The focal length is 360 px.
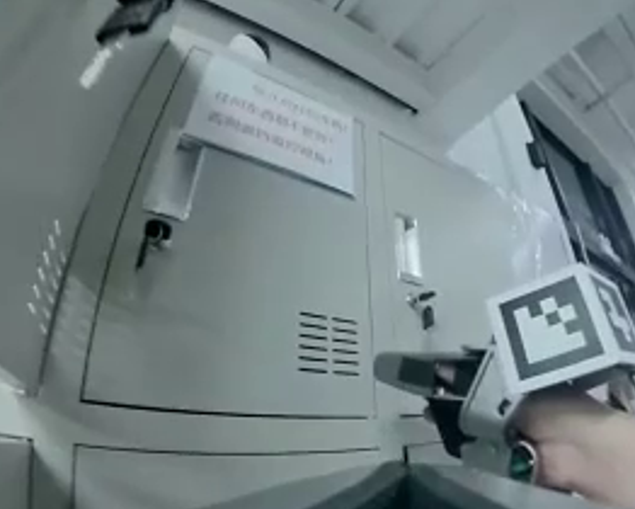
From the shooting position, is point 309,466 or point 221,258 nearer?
point 309,466

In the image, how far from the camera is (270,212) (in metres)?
0.397

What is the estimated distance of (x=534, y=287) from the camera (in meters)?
0.191

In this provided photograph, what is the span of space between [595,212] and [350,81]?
13.059 ft

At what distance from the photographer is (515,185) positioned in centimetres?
183.0

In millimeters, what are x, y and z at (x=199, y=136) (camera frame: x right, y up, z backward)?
(-128, 125, -392)

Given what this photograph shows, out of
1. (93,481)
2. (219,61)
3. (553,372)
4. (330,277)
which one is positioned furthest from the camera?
(219,61)

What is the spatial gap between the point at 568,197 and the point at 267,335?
4181mm

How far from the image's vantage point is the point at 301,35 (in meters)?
1.295

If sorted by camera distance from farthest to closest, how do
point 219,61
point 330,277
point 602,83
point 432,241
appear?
1. point 602,83
2. point 432,241
3. point 219,61
4. point 330,277

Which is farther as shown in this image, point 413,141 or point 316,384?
point 413,141

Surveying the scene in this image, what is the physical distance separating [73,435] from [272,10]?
1394 millimetres

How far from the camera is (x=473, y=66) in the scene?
4.200 feet

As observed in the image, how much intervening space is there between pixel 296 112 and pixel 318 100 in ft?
0.188

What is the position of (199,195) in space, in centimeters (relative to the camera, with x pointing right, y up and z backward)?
(-11.6, 5.9, -36.6)

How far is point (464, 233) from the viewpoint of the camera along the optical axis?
1.837 ft

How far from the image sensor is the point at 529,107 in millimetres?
3699

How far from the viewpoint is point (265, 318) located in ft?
1.120

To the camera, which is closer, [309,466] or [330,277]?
[309,466]

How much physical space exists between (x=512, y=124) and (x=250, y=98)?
2.382m

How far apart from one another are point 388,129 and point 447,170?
0.131 m

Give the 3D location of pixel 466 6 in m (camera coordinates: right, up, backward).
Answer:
(0.559, 1.038, -1.275)

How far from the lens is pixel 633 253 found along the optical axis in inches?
156.23
